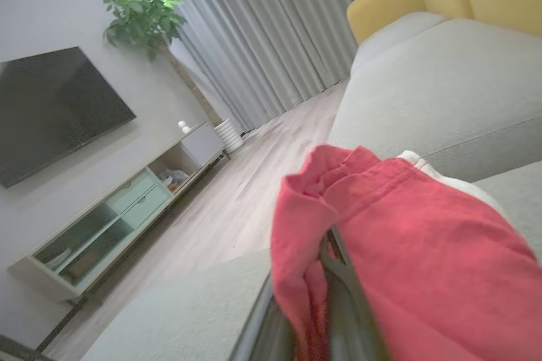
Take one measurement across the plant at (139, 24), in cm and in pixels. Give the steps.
True span ≈ 65.8 cm
Edges: (110, 24), (181, 24)
Span in the image = 181 - 110 = 71 px
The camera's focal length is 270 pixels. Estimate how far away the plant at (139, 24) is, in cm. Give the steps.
Depth = focal length · true span / span in the image = 270 · 65.8 / 71 = 250.2 cm
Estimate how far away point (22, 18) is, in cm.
187.5
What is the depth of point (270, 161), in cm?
213.0
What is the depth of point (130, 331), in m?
0.41
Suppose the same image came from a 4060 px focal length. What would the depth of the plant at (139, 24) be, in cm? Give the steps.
Depth = focal length · true span / span in the image = 4060 · 65.8 / 71 = 3762.6 cm
